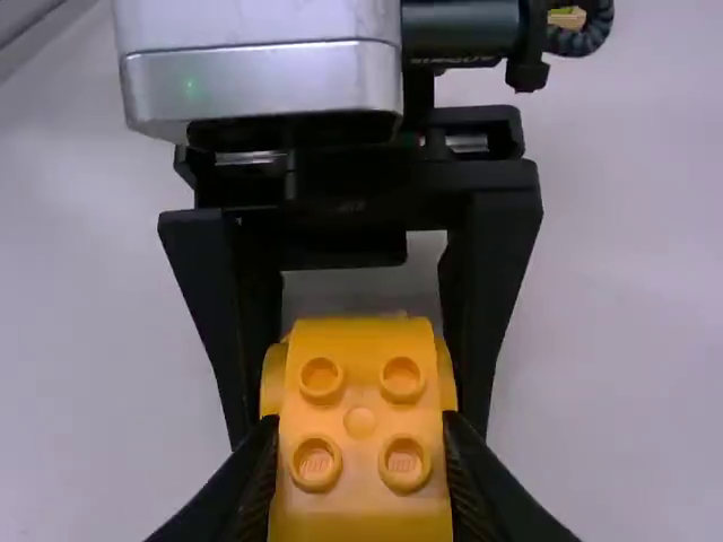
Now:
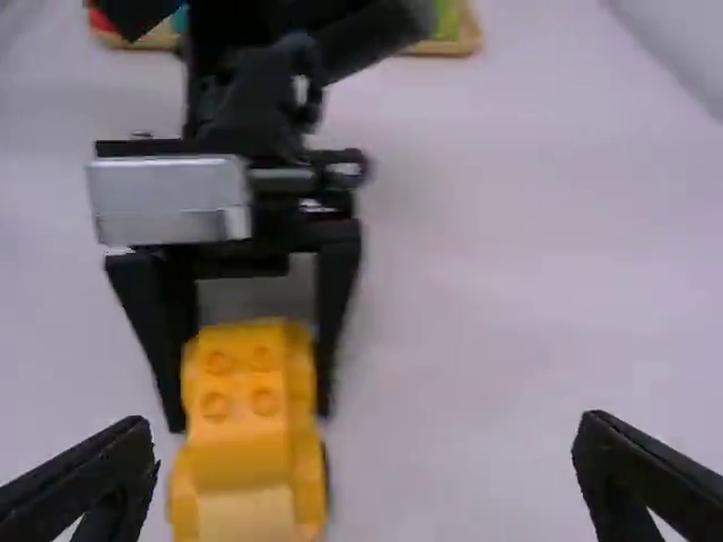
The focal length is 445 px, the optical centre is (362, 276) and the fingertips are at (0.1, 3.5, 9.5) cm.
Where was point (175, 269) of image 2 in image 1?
[256, 243]
